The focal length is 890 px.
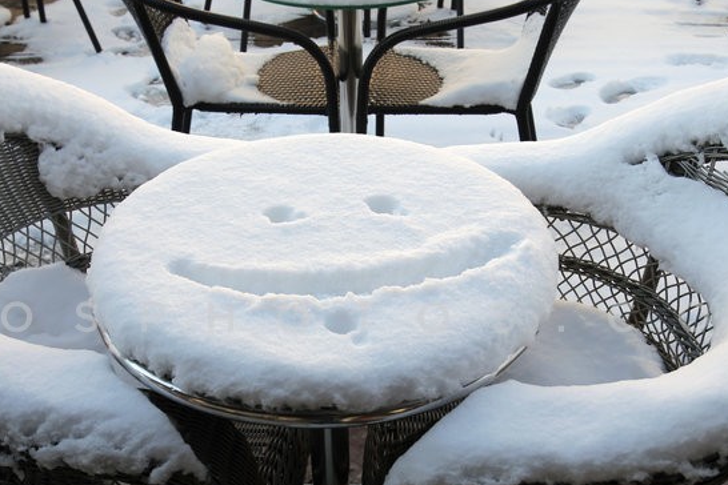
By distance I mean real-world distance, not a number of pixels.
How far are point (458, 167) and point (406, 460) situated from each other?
0.50 m

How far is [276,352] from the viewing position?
902 mm

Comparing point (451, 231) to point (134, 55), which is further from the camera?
point (134, 55)

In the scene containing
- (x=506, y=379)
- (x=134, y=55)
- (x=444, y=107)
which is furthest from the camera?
(x=134, y=55)

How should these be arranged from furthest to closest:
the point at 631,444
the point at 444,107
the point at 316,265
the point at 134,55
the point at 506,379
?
the point at 134,55 > the point at 444,107 > the point at 506,379 > the point at 316,265 > the point at 631,444

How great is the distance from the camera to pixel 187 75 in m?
2.36

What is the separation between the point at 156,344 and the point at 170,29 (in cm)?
166

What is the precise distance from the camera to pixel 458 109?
2348 mm

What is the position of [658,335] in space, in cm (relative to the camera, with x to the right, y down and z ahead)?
(49, 15, 147)

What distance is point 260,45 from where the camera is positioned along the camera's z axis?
4.10 meters

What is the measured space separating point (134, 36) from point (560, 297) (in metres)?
3.13

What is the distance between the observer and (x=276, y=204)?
1.17 meters

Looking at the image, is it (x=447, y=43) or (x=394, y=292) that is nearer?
(x=394, y=292)

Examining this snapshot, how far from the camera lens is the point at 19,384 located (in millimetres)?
941

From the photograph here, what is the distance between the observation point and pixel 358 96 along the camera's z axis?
2303 millimetres

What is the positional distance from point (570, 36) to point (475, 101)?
1900mm

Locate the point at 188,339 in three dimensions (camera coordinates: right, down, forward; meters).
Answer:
(-0.18, 0.10, 0.92)

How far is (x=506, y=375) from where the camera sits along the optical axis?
4.36 feet

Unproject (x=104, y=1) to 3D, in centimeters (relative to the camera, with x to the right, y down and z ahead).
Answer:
(-131, -121, 459)

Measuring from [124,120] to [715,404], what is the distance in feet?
3.50

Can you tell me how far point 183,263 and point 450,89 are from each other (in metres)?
1.48

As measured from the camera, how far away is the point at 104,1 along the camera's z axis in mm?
4588

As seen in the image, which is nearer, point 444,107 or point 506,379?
point 506,379
